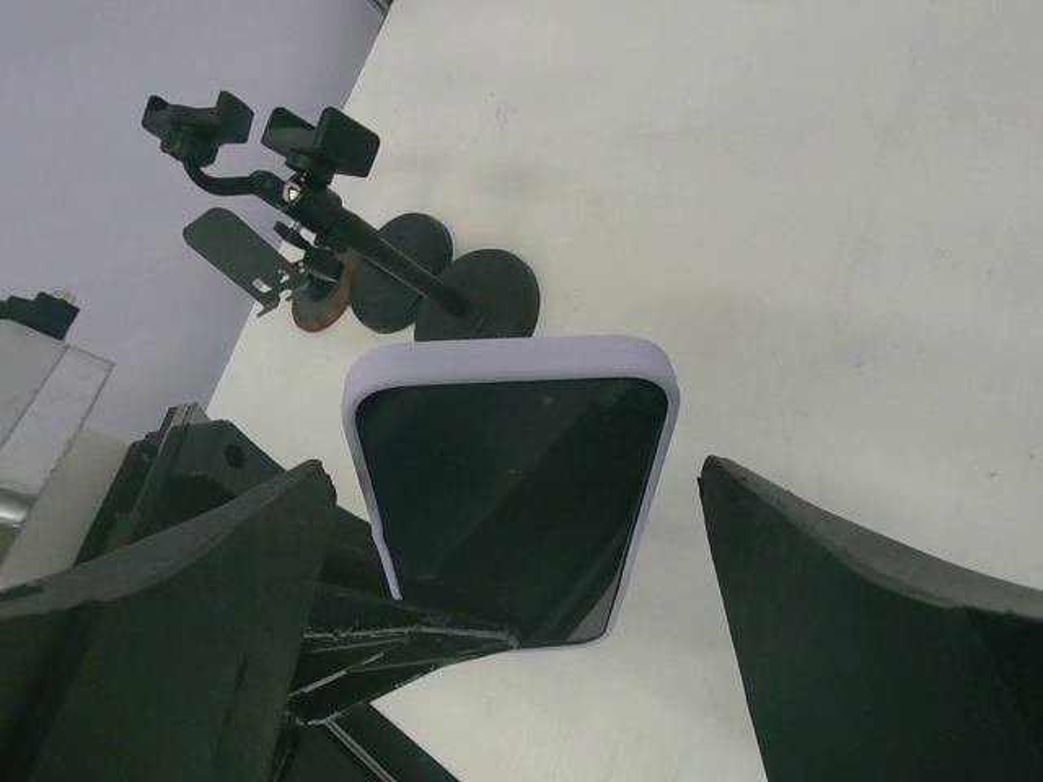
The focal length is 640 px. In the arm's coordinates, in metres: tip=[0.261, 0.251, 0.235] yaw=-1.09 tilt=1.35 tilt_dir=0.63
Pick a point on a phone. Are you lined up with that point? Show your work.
Phone: at (522, 491)
Going straight down, the gripper lands at: (522, 476)
Error right in the picture ≈ -0.005 m
Error up in the picture ≈ -0.001 m
Picture right, in the arm's axes = (cos(yaw), sin(yaw)) = (cos(-1.09), sin(-1.09)) = (0.462, -0.887)
Picture up, in the arm's axes = (-sin(yaw), cos(yaw)) = (0.887, 0.462)
Move = error right · picture right + error up · picture up = -0.005 · (0.462, -0.887) + (-0.001) · (0.887, 0.462) = (-0.003, 0.004) m
Goal = tip + move = (0.261, 0.251) + (-0.003, 0.004) = (0.258, 0.255) m
Distance to move = √((-0.003)² + 0.004²) = 0.005 m
Lined up (within 0.02 m)? 0.005 < 0.02, so yes
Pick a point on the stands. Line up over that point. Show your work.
Stands: at (383, 251)
Going straight down, the gripper lands at: (522, 476)
Error right in the picture ≈ -0.175 m
Error up in the picture ≈ 0.205 m
Picture right, in the arm's axes = (cos(yaw), sin(yaw)) = (cos(-1.09), sin(-1.09)) = (0.462, -0.887)
Picture up, in the arm's axes = (-sin(yaw), cos(yaw)) = (0.887, 0.462)
Move = error right · picture right + error up · picture up = -0.175 · (0.462, -0.887) + 0.205 · (0.887, 0.462) = (0.101, 0.250) m
Goal = tip + move = (0.261, 0.251) + (0.101, 0.250) = (0.362, 0.501) m
Distance to move = √(0.101² + 0.250²) = 0.270 m
Lined up to begin with (within 0.02 m)? 0.270 ≥ 0.02, so no
